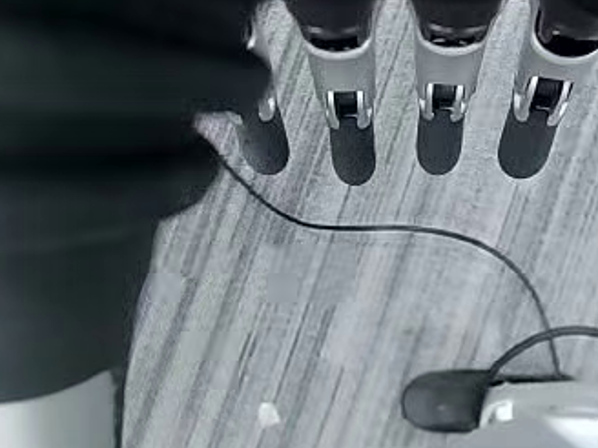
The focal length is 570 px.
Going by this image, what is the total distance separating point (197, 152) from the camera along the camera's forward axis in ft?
0.23

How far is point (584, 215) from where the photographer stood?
598mm

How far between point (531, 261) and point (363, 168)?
0.46m

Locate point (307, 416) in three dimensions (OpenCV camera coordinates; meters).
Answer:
(0.008, 0.212, 0.613)

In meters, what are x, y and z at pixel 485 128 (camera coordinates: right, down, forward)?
(0.204, -0.103, 0.642)

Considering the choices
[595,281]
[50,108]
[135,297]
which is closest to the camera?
[50,108]

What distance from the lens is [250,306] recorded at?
0.66 metres

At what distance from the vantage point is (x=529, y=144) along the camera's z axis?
17.2 centimetres

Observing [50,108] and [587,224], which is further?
[587,224]

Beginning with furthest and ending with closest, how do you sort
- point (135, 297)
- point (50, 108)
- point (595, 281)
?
point (595, 281), point (135, 297), point (50, 108)

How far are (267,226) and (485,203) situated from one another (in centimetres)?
24.6

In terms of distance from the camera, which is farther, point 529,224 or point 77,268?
point 529,224

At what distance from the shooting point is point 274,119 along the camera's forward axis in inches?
7.07

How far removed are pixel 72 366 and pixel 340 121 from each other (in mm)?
131

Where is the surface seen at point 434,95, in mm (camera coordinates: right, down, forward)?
(40, -37, 175)

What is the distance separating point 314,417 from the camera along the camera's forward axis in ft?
2.00

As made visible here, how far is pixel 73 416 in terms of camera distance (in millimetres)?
68

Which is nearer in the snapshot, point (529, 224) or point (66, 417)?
point (66, 417)

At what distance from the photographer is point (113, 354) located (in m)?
0.07

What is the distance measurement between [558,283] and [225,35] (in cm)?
59.7

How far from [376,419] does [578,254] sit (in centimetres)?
27.6

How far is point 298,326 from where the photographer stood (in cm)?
63.8

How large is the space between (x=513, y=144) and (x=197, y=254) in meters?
0.54
